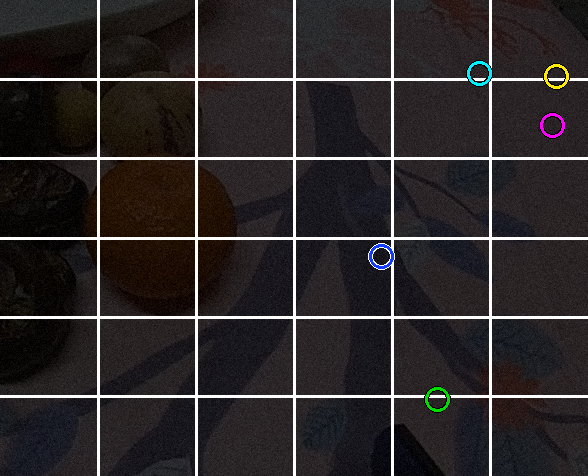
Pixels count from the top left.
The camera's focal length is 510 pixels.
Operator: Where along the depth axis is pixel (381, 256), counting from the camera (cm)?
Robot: roughly 18.9 centimeters
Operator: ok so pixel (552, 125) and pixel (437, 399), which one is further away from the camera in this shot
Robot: pixel (552, 125)
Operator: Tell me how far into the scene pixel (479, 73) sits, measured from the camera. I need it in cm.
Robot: roughly 29.4 centimeters
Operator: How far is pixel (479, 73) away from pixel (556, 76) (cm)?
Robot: roughly 7.1 centimeters
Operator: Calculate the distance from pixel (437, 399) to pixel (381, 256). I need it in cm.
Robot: roughly 5.8 centimeters
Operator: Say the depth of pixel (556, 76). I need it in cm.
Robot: roughly 31.0 centimeters
